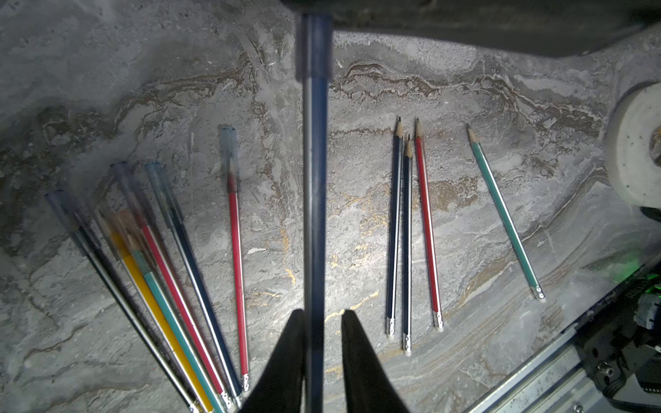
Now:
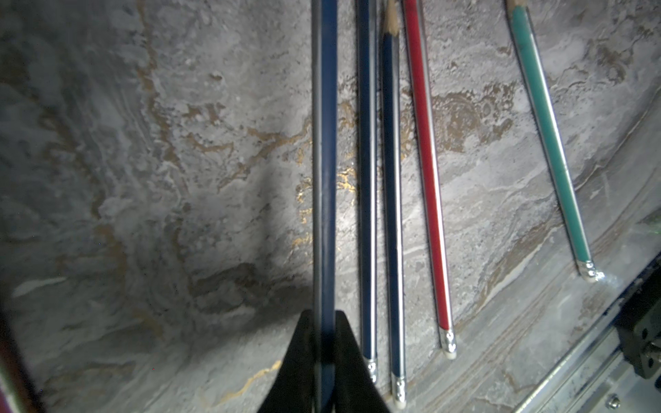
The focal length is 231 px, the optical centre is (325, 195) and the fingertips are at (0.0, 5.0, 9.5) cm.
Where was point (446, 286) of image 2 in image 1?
[436, 284]
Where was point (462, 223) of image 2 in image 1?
[447, 250]
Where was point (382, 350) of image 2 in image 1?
[398, 318]
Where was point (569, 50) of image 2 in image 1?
[511, 159]
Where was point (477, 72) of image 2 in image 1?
[454, 171]
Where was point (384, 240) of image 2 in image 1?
[401, 253]
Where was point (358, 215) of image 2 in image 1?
[389, 238]
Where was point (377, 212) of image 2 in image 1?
[398, 237]
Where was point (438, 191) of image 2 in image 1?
[431, 230]
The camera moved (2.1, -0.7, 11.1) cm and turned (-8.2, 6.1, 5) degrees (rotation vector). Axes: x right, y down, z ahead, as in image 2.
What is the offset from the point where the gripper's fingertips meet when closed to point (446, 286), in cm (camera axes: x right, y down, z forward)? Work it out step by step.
In image 1: (436, 284)
Lens distortion: small
Corrected for the turn = (436, 284) rotated by (8.2, -6.1, -5) degrees = (409, 237)
Disparity in y = 237 − 286 = -49 px
Pixels from centre = 237 − 195 = 42 px
Depth = (focal length × move down − pixels from centre × move ahead) ÷ disparity = (231 × (-0.7) − 42 × 11.1) ÷ (-49) = (-161.7 − 466.2) ÷ (-49) = -627.9 ÷ (-49) = 12.8 cm
Right of the camera ≈ 6.7 cm
Down from the camera ≈ 4.7 cm
Offset = (right, down, depth) − fingertips = (6.7, 4.7, 12.8) − (0.0, 5.0, 9.5) = (6.7, -0.3, 3.3) cm
Between the fingers? no
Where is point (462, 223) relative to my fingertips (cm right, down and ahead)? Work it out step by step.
In image 1: (447, 250)
Lens distortion: small
Corrected for the turn = (447, 250) rotated by (8.2, -6.1, -5) degrees = (418, 205)
Disparity in x = 418 − 462 = -44 px
Pixels from centre = 418 − 325 = 93 px
Depth = (focal length × move right − pixels from centre × move ahead) ÷ disparity = (231 × 2.1 − 93 × 11.1) ÷ (-44) = (485.1 − 1032.3) ÷ (-44) = -547.2 ÷ (-44) = 12.4 cm
Right of the camera = (x − centre x) × depth ÷ focal length = (462 − 325) × 12.4 ÷ 231 = 7.4 cm
Down from the camera = (y − centre y) × depth ÷ focal length = (223 − 195) × 12.4 ÷ 231 = 1.5 cm
Offset = (right, down, depth) − fingertips = (7.4, 1.5, 12.4) − (0.0, 5.0, 9.5) = (7.4, -3.5, 2.9) cm
Between the fingers? no
